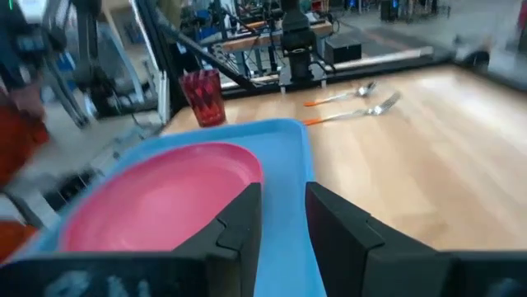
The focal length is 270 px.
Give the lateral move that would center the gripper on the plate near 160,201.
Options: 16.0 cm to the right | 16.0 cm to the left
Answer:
16.0 cm to the left
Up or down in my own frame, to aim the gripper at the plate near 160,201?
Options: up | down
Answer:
down
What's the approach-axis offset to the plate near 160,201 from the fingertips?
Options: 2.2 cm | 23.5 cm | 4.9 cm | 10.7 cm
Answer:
23.5 cm
